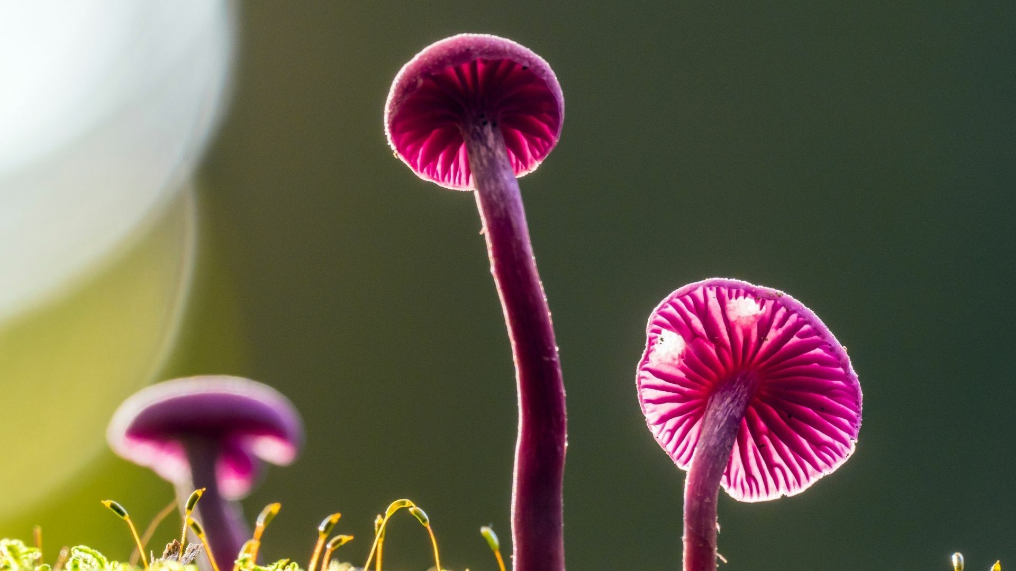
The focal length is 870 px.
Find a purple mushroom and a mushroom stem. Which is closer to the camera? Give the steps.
Purple mushroom: pixel (744, 398), depth ≈ 7.6 cm
Mushroom stem: pixel (214, 504), depth ≈ 10.3 cm
Compare the depths: 7.6 < 10.3
Answer: purple mushroom
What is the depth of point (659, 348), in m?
0.080
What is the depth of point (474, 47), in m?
0.072
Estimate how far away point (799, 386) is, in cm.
7.8
